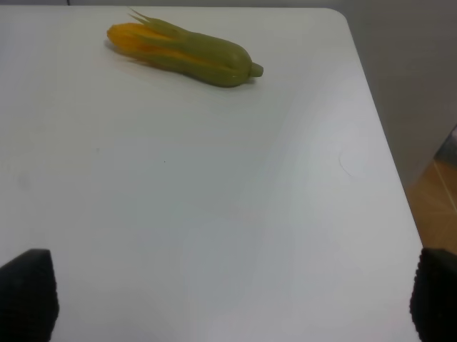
Need depth of the corn cob from the camera. Measure in centimetres. Answer in a sentence.
Its depth is about 51.9 centimeters.
the move, not forward, that aims the claw at the corn cob (centimetres)? Tell me briefly.
Approximately 4.1 centimeters to the left and 0.3 centimeters up.
